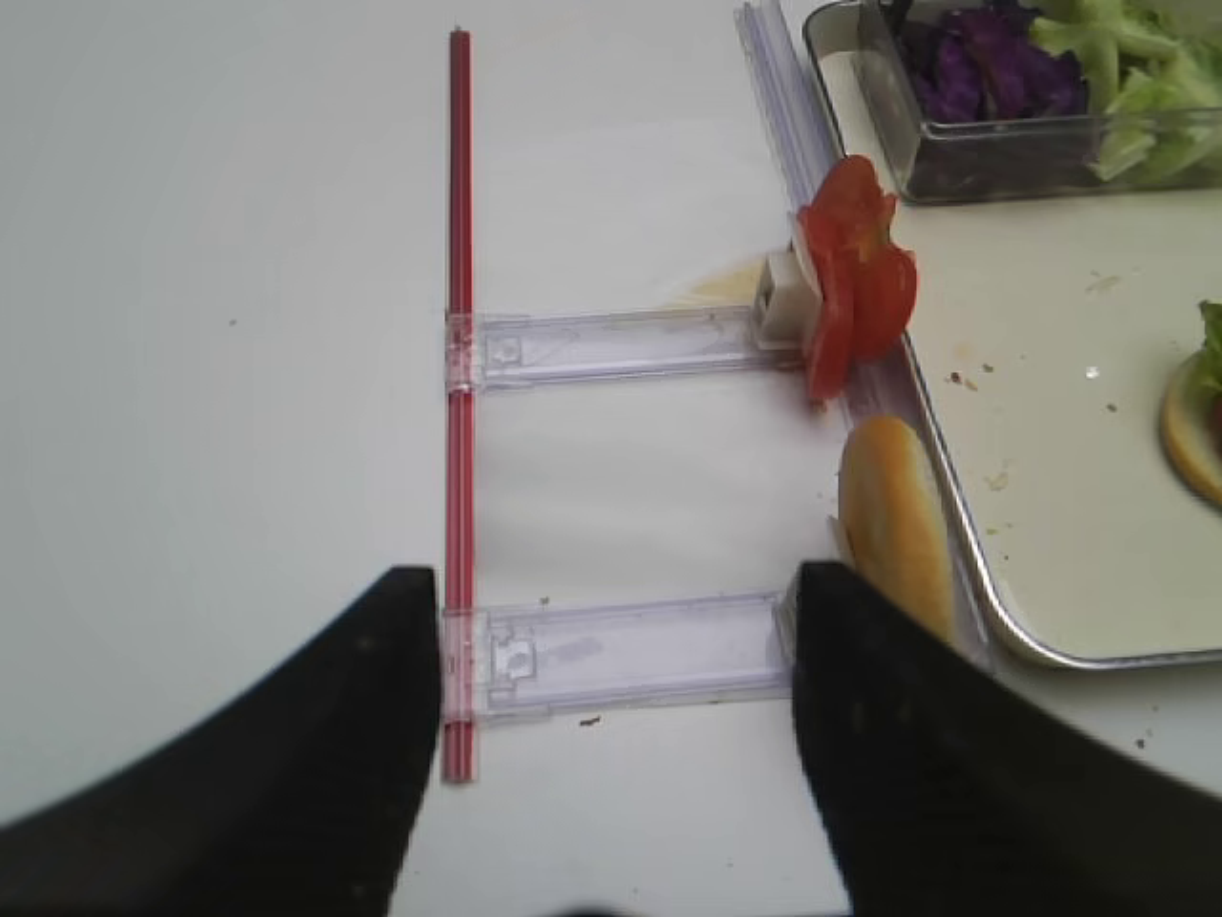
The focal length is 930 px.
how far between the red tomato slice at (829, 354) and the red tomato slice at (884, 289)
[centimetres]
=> About 3.2cm
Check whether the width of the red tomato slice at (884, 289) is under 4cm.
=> Yes
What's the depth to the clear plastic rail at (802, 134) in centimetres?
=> About 48.0cm
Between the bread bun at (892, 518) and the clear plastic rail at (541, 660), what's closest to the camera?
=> The bread bun
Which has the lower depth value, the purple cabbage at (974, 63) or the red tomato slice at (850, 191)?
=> The red tomato slice
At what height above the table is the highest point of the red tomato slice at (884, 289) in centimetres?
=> About 5.7cm
